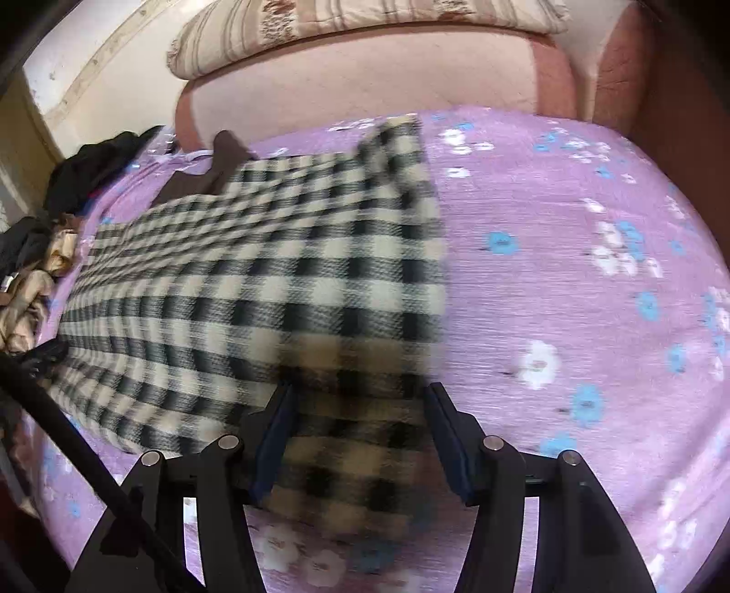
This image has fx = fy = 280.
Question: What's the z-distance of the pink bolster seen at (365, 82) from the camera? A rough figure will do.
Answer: Approximately 34 cm.

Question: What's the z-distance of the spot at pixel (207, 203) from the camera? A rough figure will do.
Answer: Approximately 26 cm.

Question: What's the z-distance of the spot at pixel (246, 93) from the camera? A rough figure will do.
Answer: Approximately 36 cm.

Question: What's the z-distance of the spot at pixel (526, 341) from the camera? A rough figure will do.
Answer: Approximately 14 cm.

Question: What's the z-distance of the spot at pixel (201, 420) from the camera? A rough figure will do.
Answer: Approximately 13 cm.

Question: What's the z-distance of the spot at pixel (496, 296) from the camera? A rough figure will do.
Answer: Approximately 15 cm.

